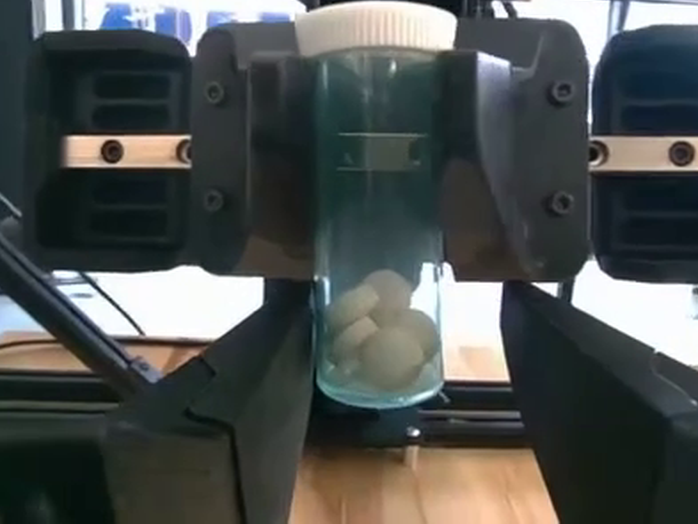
gripper centering move for the teal-green bottle @ 377,205 - 1 cm to the left, 2 cm up
